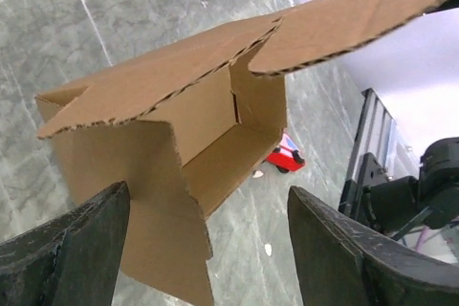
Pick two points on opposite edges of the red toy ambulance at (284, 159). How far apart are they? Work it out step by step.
True span ≈ 3.1 cm
Endpoints: (277, 168), (296, 146)
Span in the image = sqrt((296 - 277)^2 + (168 - 146)^2) = 29 px
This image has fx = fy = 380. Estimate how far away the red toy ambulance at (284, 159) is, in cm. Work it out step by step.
Depth = focal length * true span / span in the image = 380 * 3.1 / 29 = 40.6 cm
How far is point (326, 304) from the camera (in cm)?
10.1
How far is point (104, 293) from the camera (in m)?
0.12
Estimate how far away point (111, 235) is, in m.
0.13
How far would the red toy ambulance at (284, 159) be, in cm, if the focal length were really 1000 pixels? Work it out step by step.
Depth = focal length * true span / span in the image = 1000 * 3.1 / 29 = 106.9 cm
